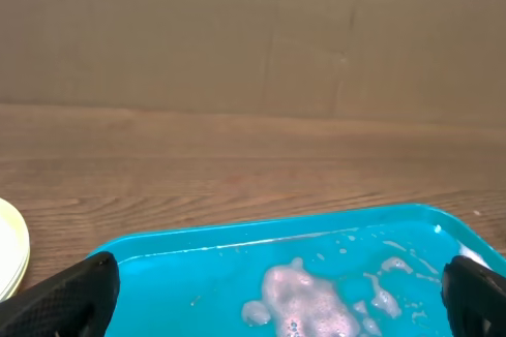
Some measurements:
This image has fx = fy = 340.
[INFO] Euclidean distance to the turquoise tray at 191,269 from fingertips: 23.3 cm
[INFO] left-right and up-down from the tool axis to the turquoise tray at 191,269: left: 8.0 cm, down: 15.5 cm
